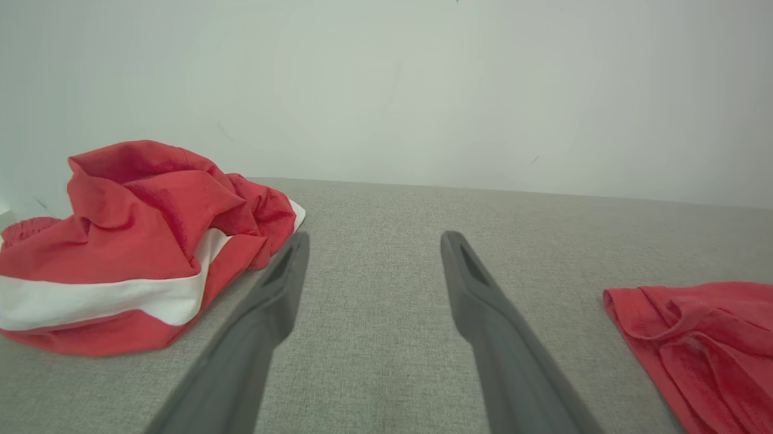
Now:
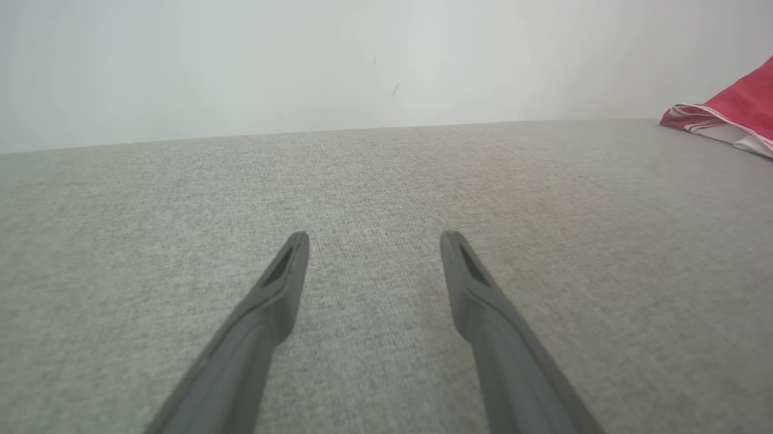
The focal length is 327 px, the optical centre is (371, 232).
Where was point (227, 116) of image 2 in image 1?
[417, 168]
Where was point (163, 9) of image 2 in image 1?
[398, 104]
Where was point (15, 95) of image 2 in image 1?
[306, 143]
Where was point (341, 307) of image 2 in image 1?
[508, 276]
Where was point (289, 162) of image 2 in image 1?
[475, 211]
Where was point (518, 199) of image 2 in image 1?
[604, 252]
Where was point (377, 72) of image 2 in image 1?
[526, 148]
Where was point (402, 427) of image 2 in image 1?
[529, 311]
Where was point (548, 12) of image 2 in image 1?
[684, 111]
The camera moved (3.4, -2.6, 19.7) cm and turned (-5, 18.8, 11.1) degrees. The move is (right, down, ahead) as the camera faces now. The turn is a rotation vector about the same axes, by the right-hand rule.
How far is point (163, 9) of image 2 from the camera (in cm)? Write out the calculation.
Match in image 1: (398, 104)
Lens distortion: too large to triangulate
Depth ≈ 32.5 cm
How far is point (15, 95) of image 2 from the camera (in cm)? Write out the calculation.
Match in image 1: (306, 143)
Lens distortion: too large to triangulate
Depth ≈ 31.8 cm
